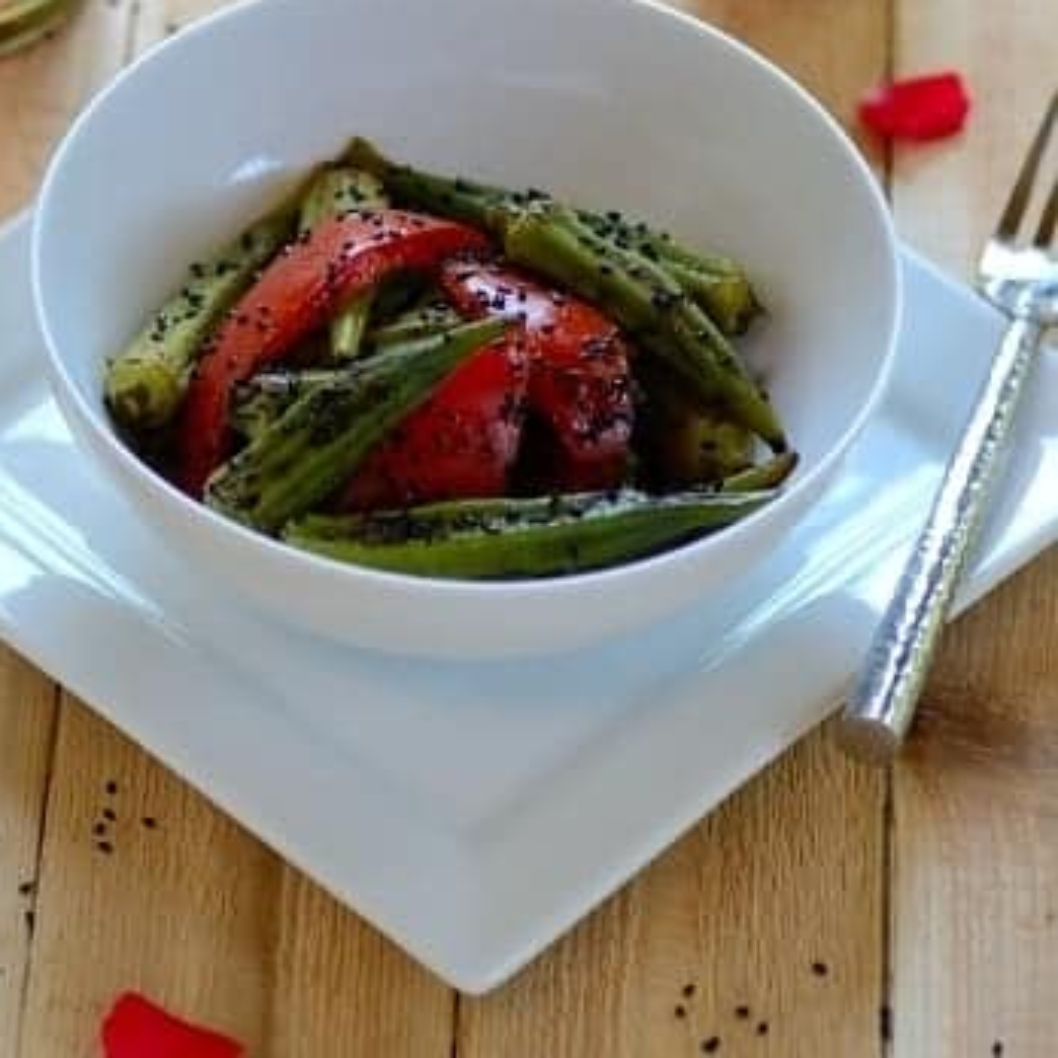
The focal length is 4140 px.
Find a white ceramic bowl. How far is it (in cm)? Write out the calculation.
Location: (484, 123)
Opposite edges: (41, 220), (892, 262)
Size in pixels = √((892 - 41)² + (262 - 220)²) = 852 px
True size ≈ 16.1 cm
Distance = focal length · true size / size in pixels = 4140 · 16.1 / 852 = 78.2 cm
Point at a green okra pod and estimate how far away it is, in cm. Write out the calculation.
Location: (521, 533)
Opposite edges: (296, 545), (770, 497)
Size in pixels = √((770 - 296)² + (545 - 497)²) = 476 px
True size ≈ 8.2 cm
Distance = focal length · true size / size in pixels = 4140 · 8.2 / 476 = 71.3 cm
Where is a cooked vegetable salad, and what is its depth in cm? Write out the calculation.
Location: (457, 378)
Opposite edges: (123, 354), (773, 408)
Size in pixels = √((773 - 123)² + (408 - 354)²) = 652 px
True size ≈ 11.7 cm
Distance = focal length · true size / size in pixels = 4140 · 11.7 / 652 = 74.3 cm
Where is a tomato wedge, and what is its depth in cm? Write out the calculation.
Location: (302, 311)
Opposite edges: (177, 469), (421, 214)
Size in pixels = √((421 - 177)² + (469 - 214)²) = 353 px
True size ≈ 6.3 cm
Distance = focal length · true size / size in pixels = 4140 · 6.3 / 353 = 73.9 cm
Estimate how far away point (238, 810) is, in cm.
70.7
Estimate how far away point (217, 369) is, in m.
0.742
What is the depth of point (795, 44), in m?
0.885
